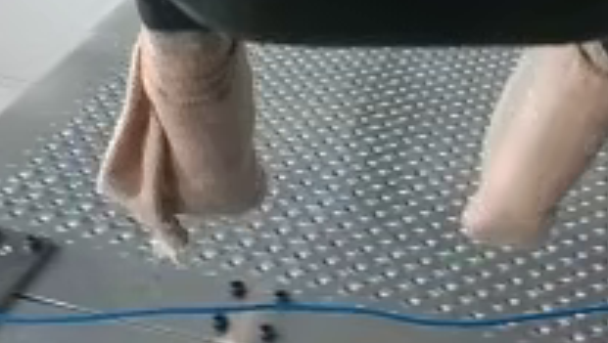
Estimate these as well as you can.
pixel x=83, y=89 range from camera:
76.9 cm
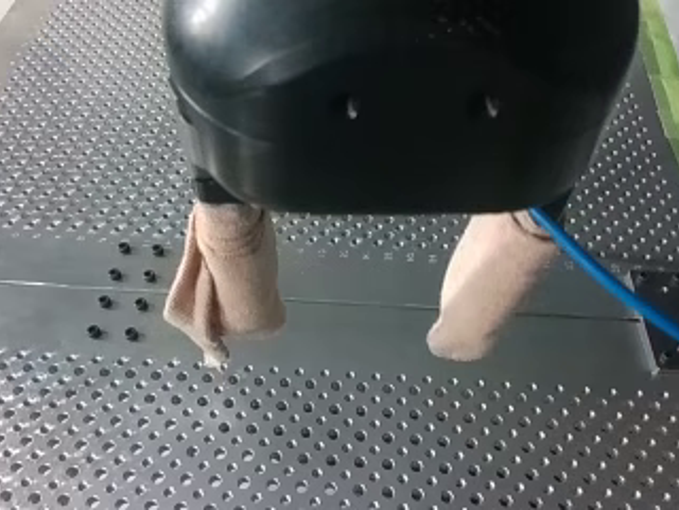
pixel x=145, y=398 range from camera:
48.2 cm
